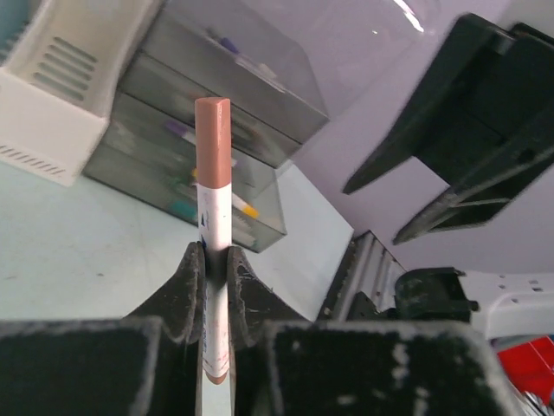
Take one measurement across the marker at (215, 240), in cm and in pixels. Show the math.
Real size ≈ 1.1 cm
Opposite edges: (202, 241), (231, 240)
Size in pixels = sqrt((231 - 202)^2 + (241 - 240)^2) = 29 px
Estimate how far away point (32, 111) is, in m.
0.297
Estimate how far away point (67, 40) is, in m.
0.492
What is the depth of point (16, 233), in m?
0.301
